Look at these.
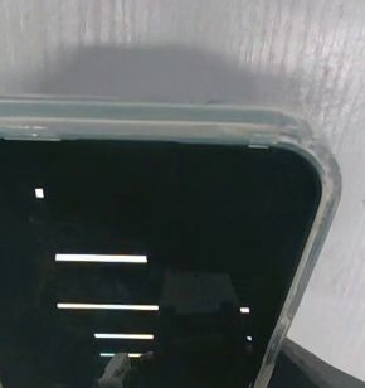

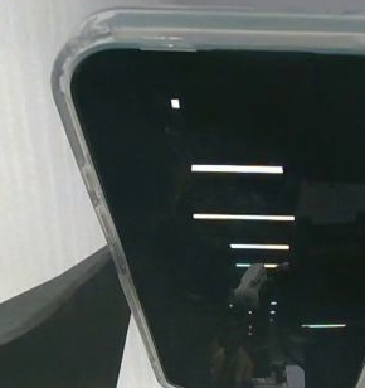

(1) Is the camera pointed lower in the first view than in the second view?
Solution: no
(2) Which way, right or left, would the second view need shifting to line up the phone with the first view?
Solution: left
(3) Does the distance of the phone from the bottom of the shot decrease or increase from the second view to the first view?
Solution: decrease
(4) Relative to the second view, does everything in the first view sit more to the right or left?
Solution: left
